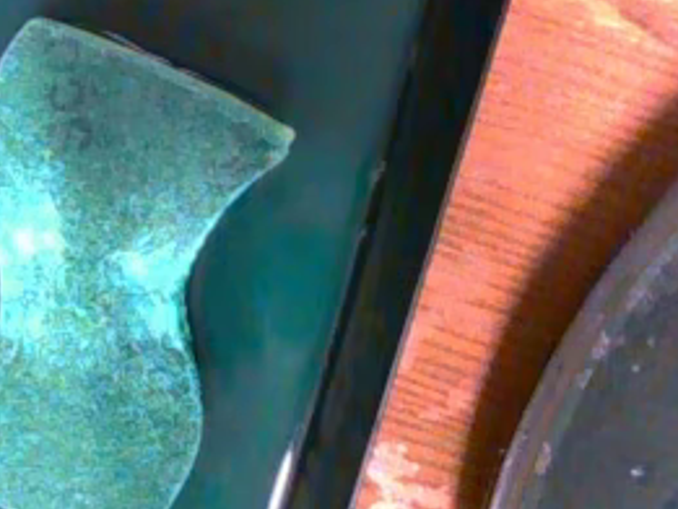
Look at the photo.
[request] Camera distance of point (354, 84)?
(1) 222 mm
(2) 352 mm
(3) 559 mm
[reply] 1
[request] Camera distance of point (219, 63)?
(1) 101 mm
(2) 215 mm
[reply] 2
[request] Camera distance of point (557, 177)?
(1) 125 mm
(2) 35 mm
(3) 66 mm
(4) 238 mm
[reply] 4
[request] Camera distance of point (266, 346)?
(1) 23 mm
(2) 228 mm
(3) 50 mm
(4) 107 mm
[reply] 2
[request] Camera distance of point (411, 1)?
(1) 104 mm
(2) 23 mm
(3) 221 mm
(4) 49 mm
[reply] 3
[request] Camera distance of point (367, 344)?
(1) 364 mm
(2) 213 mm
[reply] 2
